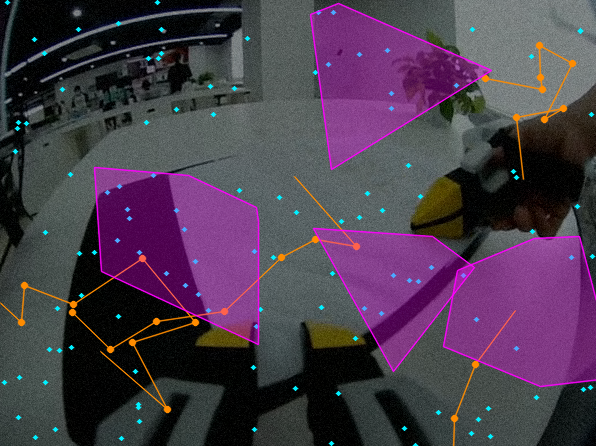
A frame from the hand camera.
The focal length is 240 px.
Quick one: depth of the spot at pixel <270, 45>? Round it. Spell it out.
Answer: two hundred nineteen centimetres
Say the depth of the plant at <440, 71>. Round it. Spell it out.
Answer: sixty-three centimetres
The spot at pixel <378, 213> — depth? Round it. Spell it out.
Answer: twenty-one centimetres
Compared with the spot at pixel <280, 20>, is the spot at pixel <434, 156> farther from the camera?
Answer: no
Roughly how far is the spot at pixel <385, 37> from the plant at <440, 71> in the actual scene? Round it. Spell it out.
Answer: two hundred thirty-five centimetres
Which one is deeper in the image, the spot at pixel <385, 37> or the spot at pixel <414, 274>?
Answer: the spot at pixel <385, 37>
